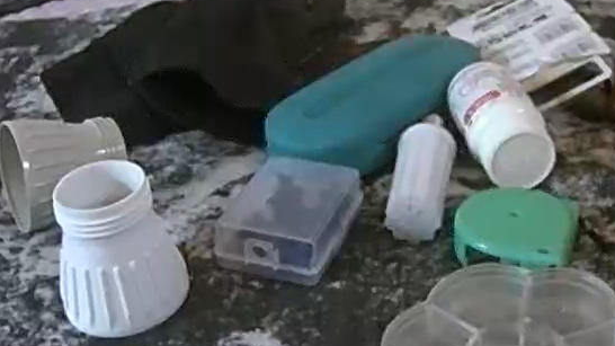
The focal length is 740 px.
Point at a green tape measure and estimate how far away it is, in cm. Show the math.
Location: (515, 230)
Opposite edges: (452, 225), (578, 231)
Span in pixels = sqrt((578 - 452)^2 + (231 - 225)^2) = 126 px
Physical span ≈ 6.0 cm
Distance from the camera = focal length * physical span / span in pixels = 740 * 6.0 / 126 = 35.2 cm
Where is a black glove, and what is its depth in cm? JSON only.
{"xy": [203, 55], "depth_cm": 41.9}
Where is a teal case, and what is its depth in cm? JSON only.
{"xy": [372, 100], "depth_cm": 41.5}
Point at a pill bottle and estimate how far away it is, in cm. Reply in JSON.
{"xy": [501, 123], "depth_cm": 38.3}
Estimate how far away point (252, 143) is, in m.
0.443
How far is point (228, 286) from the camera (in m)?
0.351
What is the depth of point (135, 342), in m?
0.326
